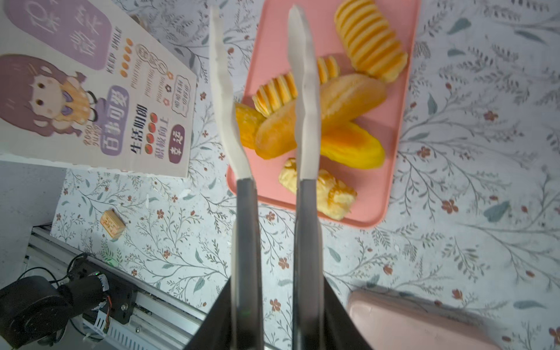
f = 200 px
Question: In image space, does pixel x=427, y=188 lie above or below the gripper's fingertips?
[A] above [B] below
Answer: A

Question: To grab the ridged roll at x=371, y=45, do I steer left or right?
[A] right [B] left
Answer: A

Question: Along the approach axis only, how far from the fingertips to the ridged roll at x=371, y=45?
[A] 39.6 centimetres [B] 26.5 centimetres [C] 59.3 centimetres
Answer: B

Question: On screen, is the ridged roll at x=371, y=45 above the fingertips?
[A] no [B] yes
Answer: B

